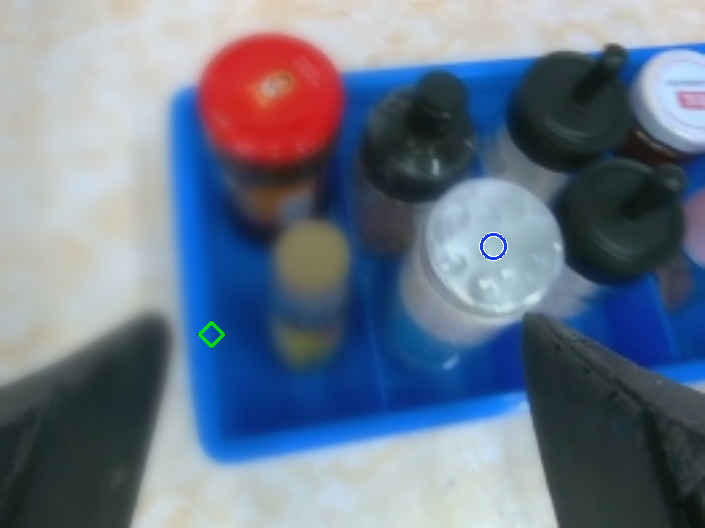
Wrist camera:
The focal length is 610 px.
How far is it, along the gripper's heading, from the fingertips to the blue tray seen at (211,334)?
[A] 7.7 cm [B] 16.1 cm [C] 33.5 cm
A
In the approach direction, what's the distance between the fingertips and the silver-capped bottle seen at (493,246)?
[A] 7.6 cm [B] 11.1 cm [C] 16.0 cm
A
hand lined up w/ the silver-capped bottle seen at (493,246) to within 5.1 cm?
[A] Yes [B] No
B
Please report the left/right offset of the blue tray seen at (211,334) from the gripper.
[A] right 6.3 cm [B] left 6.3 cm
B
